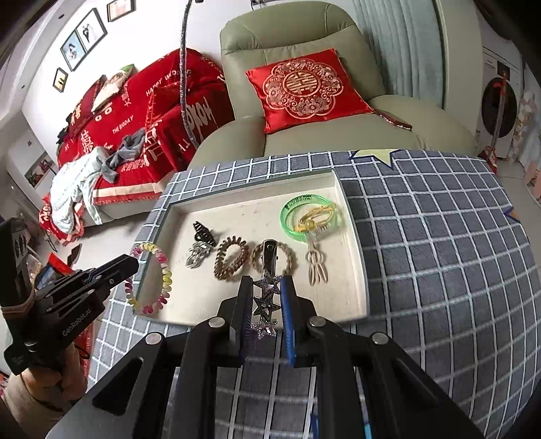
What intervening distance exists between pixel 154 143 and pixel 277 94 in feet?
1.77

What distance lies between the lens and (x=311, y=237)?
251 mm

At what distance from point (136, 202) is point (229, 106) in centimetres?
83.9

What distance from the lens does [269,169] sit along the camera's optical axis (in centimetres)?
38.4

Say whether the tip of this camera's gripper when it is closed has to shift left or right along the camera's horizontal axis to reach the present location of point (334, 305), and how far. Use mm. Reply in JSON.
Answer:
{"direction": "right", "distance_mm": 73}

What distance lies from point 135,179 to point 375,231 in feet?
3.71

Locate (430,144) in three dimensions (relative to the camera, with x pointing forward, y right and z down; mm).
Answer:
(408, 468, -243)

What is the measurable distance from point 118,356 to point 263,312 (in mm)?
303

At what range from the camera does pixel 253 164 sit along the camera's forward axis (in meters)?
0.41

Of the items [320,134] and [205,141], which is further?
[205,141]

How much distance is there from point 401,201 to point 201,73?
4.600ft

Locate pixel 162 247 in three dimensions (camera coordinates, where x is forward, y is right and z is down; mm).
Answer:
(316, -171, 27)

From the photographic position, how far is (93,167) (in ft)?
3.69

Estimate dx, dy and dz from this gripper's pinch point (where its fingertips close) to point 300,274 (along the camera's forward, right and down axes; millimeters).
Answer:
(107, 40, 14)

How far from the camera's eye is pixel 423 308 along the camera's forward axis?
0.544 ft

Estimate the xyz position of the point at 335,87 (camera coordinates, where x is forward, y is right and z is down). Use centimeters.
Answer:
(61.1, 26.6, -53.8)

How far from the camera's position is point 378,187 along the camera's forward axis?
0.28 meters

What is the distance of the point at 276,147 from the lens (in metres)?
0.63

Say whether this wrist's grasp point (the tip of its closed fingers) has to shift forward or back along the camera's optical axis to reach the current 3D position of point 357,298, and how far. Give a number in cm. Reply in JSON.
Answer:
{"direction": "forward", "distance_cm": 7.0}

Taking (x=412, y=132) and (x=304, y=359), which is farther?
(x=412, y=132)

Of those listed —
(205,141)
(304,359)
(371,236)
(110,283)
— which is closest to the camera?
(304,359)

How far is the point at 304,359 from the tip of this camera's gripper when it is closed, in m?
0.07

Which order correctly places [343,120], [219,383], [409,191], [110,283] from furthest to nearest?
1. [343,120]
2. [409,191]
3. [219,383]
4. [110,283]

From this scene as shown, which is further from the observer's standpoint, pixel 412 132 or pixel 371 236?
pixel 412 132

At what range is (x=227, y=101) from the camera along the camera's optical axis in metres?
1.14

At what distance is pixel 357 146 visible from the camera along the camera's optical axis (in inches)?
19.33

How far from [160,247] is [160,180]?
2.163 ft
